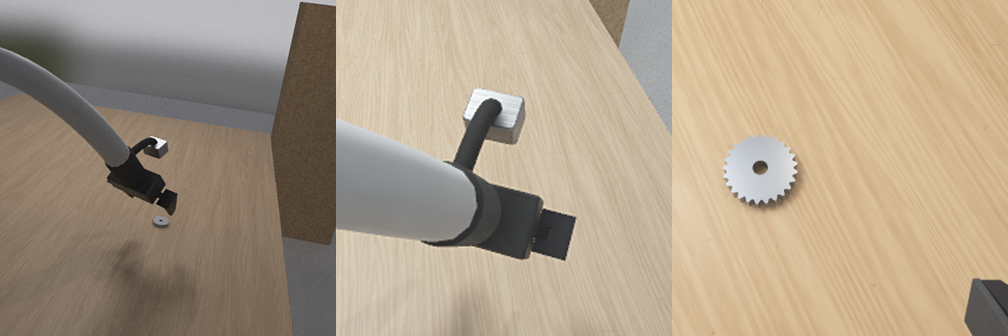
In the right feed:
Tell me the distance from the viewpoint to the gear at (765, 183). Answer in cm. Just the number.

18.7

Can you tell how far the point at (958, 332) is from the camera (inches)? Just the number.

7.2

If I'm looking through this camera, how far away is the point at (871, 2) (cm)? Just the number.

24.4

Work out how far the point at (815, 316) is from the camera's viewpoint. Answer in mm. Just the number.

177

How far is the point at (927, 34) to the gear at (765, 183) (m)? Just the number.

0.138

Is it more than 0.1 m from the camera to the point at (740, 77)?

yes

